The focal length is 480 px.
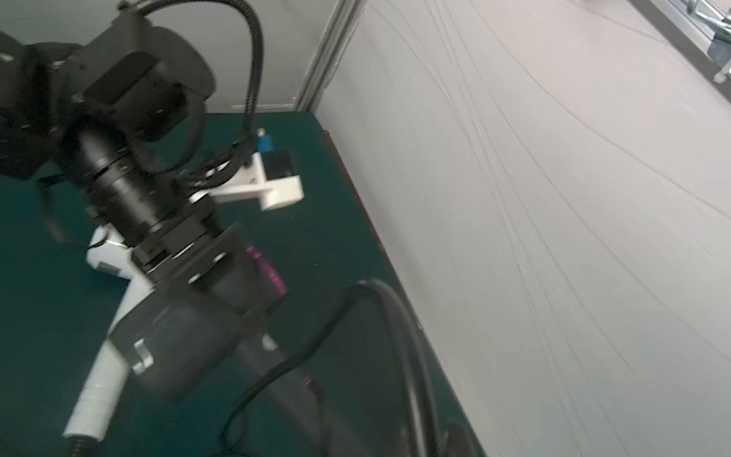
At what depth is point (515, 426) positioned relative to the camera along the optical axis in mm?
692

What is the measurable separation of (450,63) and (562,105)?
0.20 m

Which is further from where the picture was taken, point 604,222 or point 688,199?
point 604,222

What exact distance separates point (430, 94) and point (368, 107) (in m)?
0.16

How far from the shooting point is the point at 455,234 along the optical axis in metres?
0.73

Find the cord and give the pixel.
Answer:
(417,401)

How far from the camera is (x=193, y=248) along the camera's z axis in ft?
1.16

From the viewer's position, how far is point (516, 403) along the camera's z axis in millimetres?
685

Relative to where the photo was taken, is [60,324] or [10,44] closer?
[10,44]

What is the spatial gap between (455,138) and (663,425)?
42.6 centimetres

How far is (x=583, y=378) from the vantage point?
0.60 meters

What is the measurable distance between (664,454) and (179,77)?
597mm

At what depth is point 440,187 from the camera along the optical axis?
2.446 ft

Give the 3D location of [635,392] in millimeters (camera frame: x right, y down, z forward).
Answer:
(315, 176, 545)

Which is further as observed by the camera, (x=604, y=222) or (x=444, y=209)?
(x=444, y=209)

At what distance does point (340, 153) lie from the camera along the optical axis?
96.3 centimetres

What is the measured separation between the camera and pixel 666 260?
1.607ft

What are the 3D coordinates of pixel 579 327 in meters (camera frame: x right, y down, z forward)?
(0.270, 0.113, 0.590)
